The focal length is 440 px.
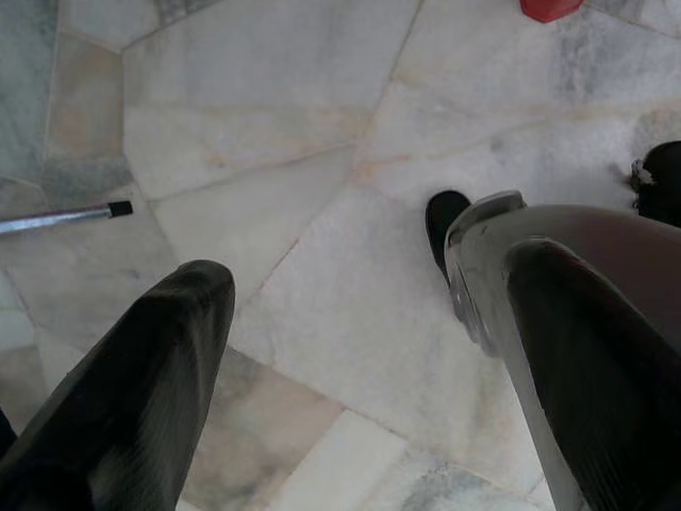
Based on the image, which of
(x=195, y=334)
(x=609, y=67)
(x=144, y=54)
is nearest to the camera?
(x=195, y=334)

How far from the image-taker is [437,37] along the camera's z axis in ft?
1.830

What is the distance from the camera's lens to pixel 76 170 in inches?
26.19

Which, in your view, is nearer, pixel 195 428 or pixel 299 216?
pixel 195 428

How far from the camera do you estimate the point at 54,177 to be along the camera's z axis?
2.211ft

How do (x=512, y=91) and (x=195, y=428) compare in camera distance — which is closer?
(x=195, y=428)

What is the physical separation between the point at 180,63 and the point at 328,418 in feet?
1.848

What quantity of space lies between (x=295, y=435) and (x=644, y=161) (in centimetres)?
61.8

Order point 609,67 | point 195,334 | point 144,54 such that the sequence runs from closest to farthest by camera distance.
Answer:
1. point 195,334
2. point 609,67
3. point 144,54

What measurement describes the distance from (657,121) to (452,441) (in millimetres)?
505

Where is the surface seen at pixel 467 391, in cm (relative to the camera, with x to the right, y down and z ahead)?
(17.2, 19.0, 61.2)

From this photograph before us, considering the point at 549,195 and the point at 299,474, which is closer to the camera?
the point at 549,195

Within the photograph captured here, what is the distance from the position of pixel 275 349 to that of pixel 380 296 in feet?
0.590

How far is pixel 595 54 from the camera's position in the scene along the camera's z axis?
0.538 meters

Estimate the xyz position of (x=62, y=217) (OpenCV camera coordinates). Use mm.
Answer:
(-393, -55, 593)

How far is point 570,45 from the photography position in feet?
1.773

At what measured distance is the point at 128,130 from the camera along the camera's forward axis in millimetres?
640

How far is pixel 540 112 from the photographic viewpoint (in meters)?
0.556

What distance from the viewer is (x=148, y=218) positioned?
2.151ft

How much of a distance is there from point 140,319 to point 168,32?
669 mm

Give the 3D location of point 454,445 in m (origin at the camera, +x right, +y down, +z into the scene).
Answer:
(0.158, 0.274, 0.628)

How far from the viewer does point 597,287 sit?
7.6 cm

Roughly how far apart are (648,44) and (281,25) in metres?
0.465
